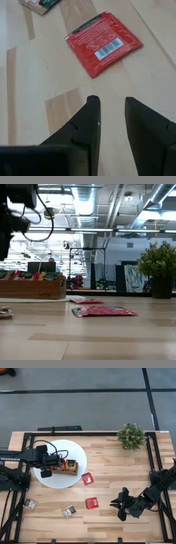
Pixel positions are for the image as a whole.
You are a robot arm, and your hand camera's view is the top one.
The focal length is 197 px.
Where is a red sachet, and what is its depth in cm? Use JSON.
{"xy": [103, 42], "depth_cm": 21.6}
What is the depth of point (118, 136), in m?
0.16
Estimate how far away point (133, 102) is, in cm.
9.7
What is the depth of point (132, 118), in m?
0.09
